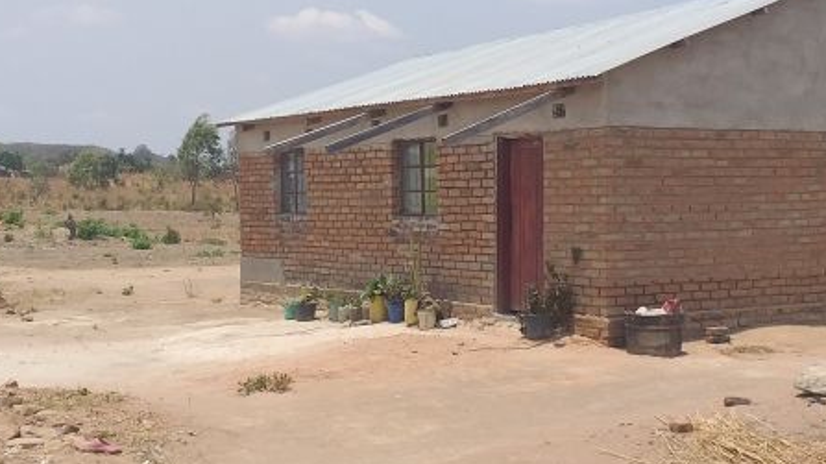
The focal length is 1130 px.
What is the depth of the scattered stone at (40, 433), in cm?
754.3
